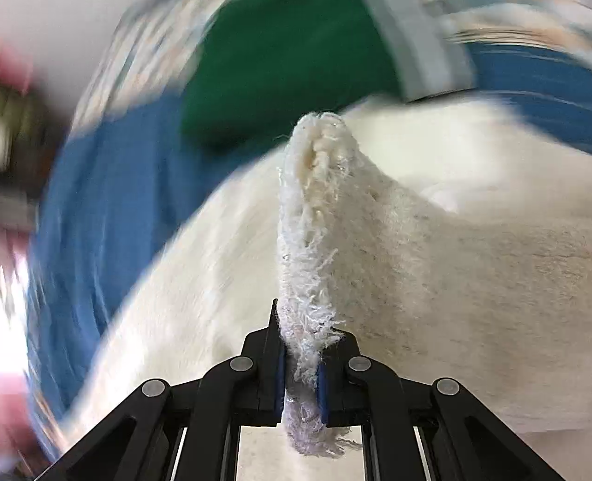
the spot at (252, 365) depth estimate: 7.4 cm.
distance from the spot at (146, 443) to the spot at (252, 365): 3.7 cm.
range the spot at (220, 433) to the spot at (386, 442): 3.6 cm.
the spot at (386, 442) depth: 4.9 cm.
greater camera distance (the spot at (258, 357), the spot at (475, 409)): The spot at (258, 357).
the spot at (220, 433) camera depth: 5.1 cm.
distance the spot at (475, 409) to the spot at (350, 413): 3.3 cm.
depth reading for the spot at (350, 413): 6.4 cm.
